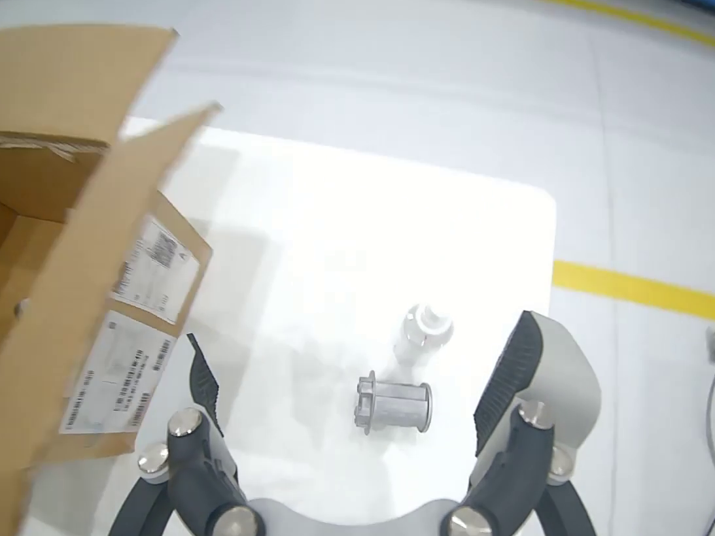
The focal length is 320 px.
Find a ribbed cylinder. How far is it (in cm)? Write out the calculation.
Location: (392, 406)
Endpoints: (356, 402), (432, 402)
Apparent size = 432 − 356 = 76 px
Actual size ≈ 6.7 cm
Distance = focal length × actual size ÷ apparent size = 320 × 6.7 ÷ 76 = 28.2 cm
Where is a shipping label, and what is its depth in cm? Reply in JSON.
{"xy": [132, 350], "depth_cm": 29.1}
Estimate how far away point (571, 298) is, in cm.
99.1
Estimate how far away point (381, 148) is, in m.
1.198
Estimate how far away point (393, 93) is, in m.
1.295
